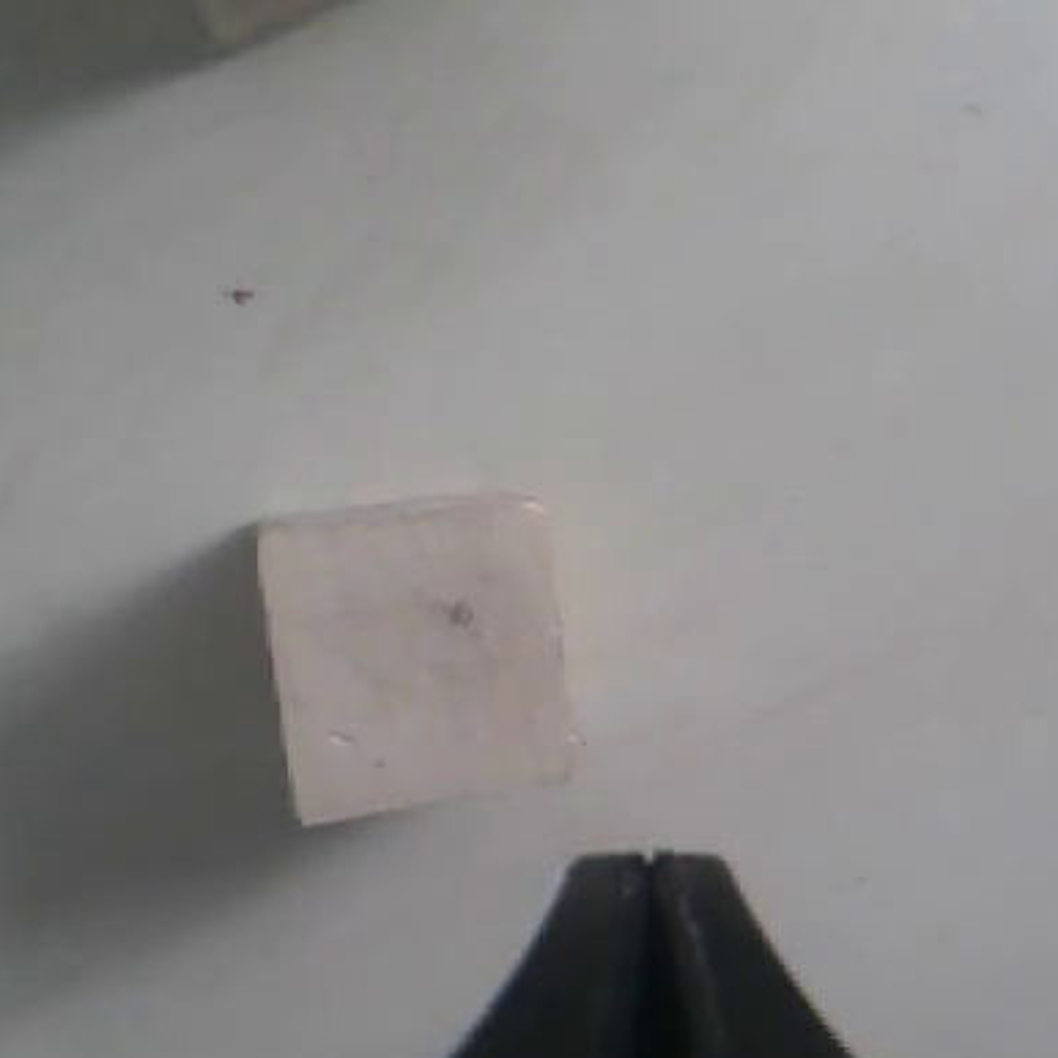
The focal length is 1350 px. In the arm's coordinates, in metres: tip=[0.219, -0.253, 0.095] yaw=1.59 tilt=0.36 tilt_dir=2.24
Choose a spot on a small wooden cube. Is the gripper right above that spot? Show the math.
Small wooden cube: at (412, 609)
Where the gripper would land: (513, 757)
Offset right in the image ~ -0.013 m
Offset up in the image ~ 0.020 m
Image right, in the arm's axes = (cos(yaw), sin(yaw)) = (cos(1.59), sin(1.59)) = (-0.019, 1.000)
Image up, in the arm's axes = (-sin(yaw), cos(yaw)) = (-1.000, -0.019)
Move = offset right * image right + offset up * image up = -0.013 * (-0.019, 1.000) + 0.020 * (-1.000, -0.019) = (-0.020, -0.013) m
Target = tip + move = (0.219, -0.253) + (-0.020, -0.013) = (0.199, -0.266) m
Distance to move = sqrt((-0.020)**2 + (-0.013)**2) = 0.024 m
Lined up (within 0.02 m)? 0.024 >= 0.02, so no
